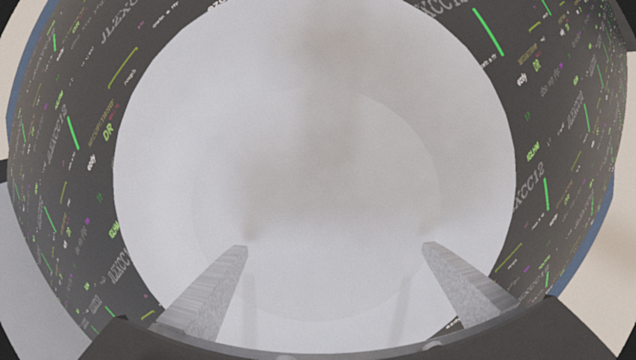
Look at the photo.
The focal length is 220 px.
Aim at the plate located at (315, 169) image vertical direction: up
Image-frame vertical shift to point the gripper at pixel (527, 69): up
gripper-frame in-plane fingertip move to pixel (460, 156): right by 70 mm, up by 49 mm
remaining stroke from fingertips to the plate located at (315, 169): 12 mm
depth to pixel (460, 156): 103 mm
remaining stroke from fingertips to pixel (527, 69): 22 mm
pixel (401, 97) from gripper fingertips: 85 mm
